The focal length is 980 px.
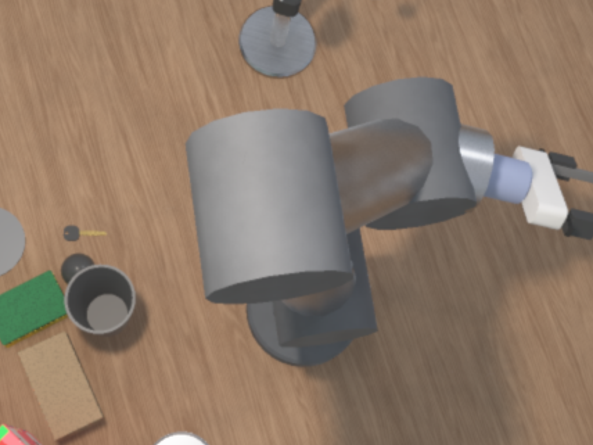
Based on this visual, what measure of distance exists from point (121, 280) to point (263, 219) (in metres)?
0.509

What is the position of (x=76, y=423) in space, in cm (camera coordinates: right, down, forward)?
(-25.4, 23.3, 113.7)

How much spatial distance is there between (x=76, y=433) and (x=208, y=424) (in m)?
0.157

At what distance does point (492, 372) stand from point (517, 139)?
12.63 inches

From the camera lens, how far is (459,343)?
4.111 feet

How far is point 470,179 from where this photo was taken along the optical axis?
3.008 feet

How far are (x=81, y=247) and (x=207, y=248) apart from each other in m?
0.577

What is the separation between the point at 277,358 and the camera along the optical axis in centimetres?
120.1

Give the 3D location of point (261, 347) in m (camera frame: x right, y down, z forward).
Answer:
(-0.044, 0.155, 1.216)

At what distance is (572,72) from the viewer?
136.8cm

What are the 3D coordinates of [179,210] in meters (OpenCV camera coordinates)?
(-0.151, -0.016, 1.256)

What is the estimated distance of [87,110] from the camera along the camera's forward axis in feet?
4.188

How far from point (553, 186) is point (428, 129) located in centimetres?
15.1

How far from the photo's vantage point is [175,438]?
3.776 ft

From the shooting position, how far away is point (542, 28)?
1381 millimetres

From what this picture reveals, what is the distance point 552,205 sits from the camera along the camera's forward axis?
92.8cm

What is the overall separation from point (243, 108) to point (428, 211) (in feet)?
1.466

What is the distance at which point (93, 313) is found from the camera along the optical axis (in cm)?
120.7
